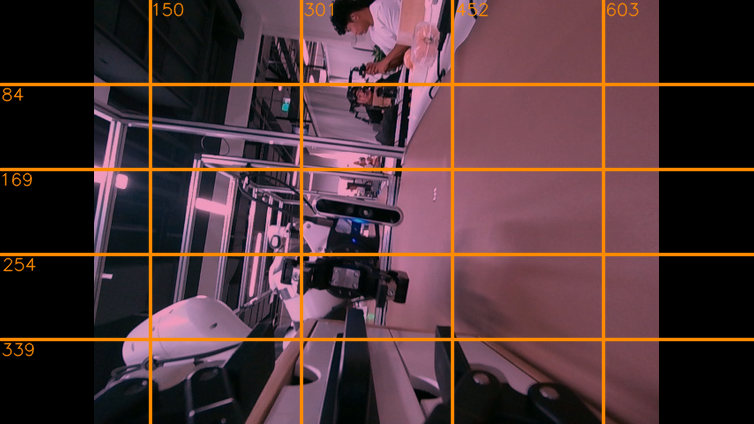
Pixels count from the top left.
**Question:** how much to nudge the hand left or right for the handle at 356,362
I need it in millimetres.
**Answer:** I'd say 1 millimeter right.

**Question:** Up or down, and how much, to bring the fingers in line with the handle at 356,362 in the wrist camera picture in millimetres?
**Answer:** Approximately 3 millimeters down.

